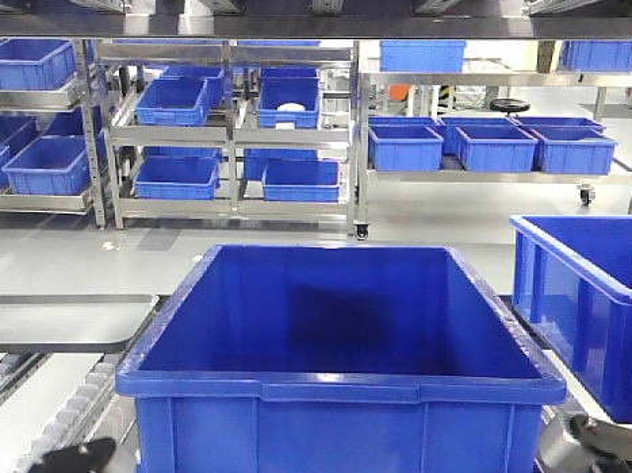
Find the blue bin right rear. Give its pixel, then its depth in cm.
(574, 287), 94.0 cm
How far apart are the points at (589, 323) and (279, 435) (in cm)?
52.3
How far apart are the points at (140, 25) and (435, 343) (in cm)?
65.4
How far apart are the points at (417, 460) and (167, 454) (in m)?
0.206
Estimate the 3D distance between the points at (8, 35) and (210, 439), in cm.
79.2
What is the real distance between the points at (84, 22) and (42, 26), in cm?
6.4
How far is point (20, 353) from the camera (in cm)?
101.3
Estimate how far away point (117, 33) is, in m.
1.008
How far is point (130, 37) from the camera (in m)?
1.011
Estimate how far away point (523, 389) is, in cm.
51.1
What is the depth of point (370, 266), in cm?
95.9
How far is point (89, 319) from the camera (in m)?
1.151
